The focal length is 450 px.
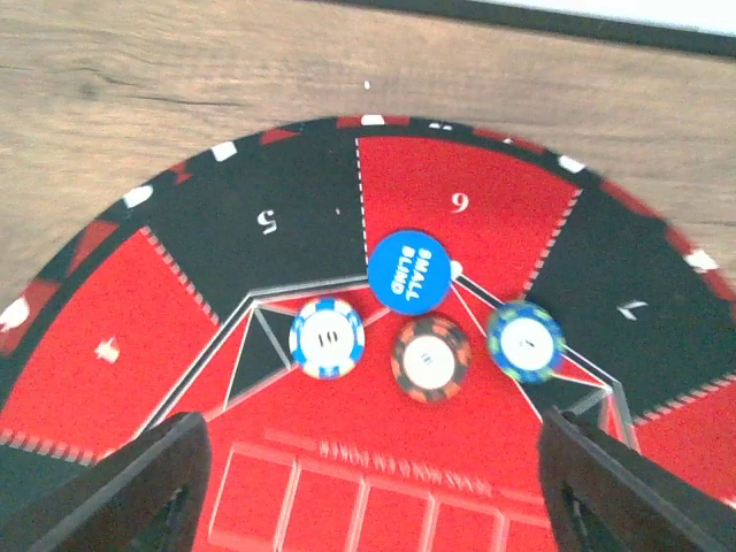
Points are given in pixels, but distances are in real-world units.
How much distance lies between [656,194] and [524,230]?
9.0cm

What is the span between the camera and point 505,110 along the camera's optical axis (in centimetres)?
29.1

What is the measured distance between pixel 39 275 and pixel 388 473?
230mm

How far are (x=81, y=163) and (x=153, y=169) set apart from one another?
0.151 feet

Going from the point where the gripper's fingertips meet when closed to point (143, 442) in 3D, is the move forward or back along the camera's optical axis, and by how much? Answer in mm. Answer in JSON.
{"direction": "back", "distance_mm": 19}

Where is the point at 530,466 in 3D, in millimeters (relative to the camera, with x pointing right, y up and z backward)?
(89, -103, -241)

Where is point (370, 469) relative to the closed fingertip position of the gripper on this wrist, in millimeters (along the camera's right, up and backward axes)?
(1, -69, -144)

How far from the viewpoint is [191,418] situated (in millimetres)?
91

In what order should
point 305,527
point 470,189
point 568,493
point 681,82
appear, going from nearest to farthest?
point 568,493 < point 305,527 < point 470,189 < point 681,82

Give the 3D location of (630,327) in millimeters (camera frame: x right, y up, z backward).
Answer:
(154, -30, -259)

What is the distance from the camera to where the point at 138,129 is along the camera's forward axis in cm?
28.4

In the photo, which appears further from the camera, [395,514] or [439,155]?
[439,155]

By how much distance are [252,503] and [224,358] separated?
0.078m

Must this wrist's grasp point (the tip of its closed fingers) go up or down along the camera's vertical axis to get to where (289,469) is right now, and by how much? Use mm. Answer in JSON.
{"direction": "down", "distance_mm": 69}

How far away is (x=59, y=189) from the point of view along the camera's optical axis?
0.899 ft

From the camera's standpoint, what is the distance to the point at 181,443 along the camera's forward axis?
8.5cm

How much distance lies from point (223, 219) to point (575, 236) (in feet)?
0.698

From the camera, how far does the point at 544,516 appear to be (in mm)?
236

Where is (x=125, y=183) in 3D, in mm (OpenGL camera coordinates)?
(-148, 57, -275)

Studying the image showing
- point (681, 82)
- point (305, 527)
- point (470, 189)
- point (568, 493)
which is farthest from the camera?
point (681, 82)

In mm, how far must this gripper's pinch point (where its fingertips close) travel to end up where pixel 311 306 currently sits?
156

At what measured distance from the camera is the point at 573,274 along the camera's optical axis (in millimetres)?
265

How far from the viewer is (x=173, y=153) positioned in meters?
0.280

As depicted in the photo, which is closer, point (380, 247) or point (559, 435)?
point (559, 435)

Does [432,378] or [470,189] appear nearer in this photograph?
[432,378]

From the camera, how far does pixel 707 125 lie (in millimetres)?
292

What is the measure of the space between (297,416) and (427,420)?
71 millimetres
